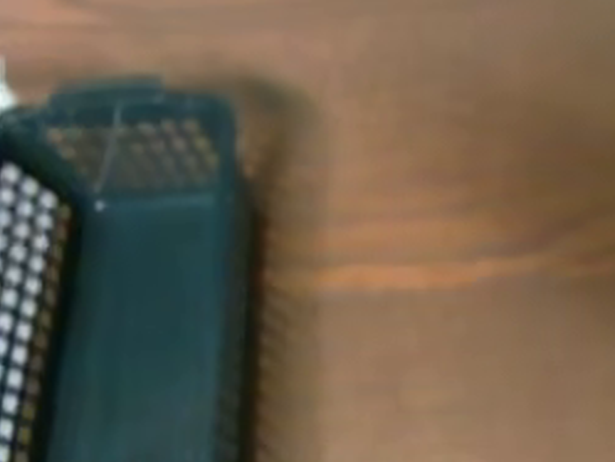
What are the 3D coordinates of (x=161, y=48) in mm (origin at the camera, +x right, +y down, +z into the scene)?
(-89, -117, 545)

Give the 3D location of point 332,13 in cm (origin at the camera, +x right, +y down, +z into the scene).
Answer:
(1.8, -13.9, 52.5)

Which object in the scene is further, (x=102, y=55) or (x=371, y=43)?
(x=102, y=55)

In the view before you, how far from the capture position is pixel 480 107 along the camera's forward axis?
0.47 meters

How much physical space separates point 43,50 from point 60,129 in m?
0.15

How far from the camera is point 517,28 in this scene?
1.600ft

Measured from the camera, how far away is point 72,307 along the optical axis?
0.47 meters

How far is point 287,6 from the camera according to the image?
53.6 cm

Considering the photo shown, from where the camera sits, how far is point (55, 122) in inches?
17.21

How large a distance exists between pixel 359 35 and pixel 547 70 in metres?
0.12

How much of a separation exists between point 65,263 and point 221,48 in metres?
0.17

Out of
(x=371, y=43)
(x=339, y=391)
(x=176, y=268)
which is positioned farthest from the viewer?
(x=371, y=43)

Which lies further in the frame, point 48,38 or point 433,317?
point 48,38

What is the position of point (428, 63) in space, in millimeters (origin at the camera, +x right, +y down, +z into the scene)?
(76, -104, 493)

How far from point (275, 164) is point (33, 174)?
128 mm

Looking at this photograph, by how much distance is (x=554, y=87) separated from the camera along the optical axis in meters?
0.46

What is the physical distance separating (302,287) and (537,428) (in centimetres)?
14.9

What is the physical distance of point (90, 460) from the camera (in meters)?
0.44

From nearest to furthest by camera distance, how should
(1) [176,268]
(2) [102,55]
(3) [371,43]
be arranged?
(1) [176,268], (3) [371,43], (2) [102,55]

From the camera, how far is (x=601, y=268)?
1.353 feet

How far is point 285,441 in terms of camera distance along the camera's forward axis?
0.42 m

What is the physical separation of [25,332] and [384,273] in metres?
0.18

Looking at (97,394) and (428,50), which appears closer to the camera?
(97,394)
